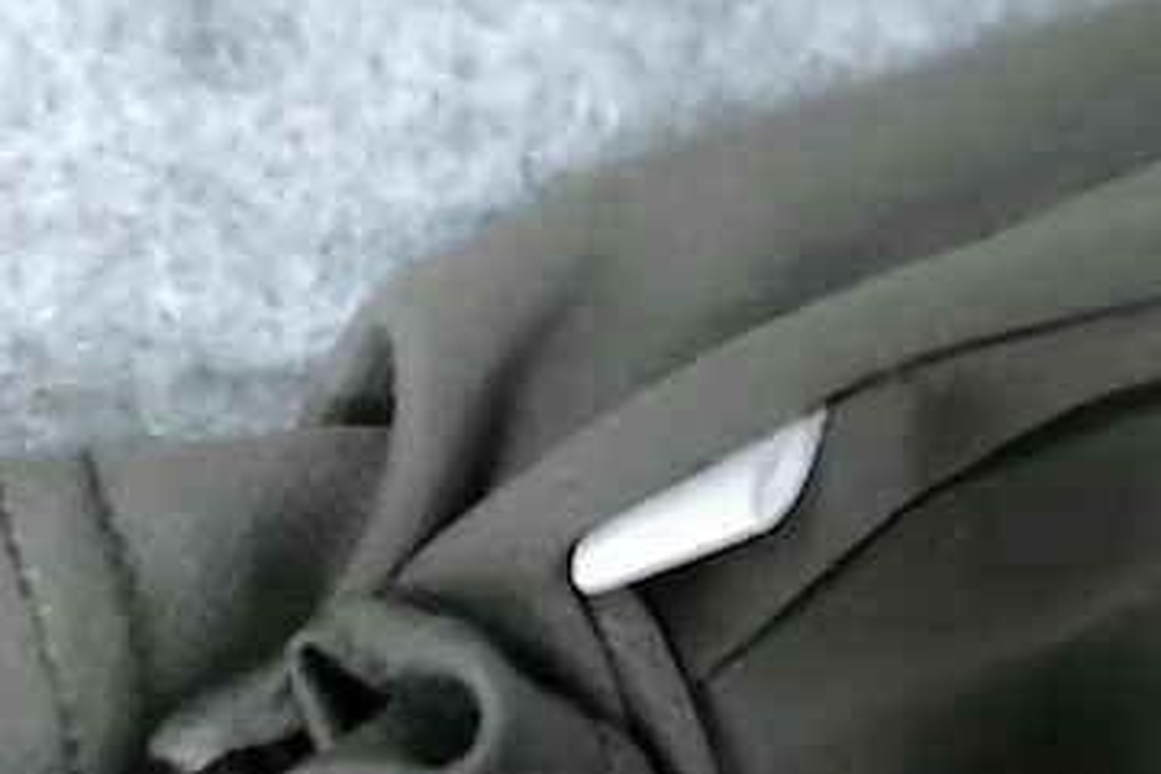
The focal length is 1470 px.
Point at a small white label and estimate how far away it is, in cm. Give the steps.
Location: (701, 507)
Endpoints: (574, 586), (813, 458)
Size in the image = √((813 - 574)² + (586 - 458)²) = 271 px
True size ≈ 2.2 cm
Distance = focal length · true size / size in the image = 1470 · 2.2 / 271 = 11.9 cm
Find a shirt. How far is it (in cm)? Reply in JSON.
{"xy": [1007, 514], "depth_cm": 12.7}
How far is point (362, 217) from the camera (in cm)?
12.3
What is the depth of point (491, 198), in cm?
12.3
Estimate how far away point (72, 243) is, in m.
0.121
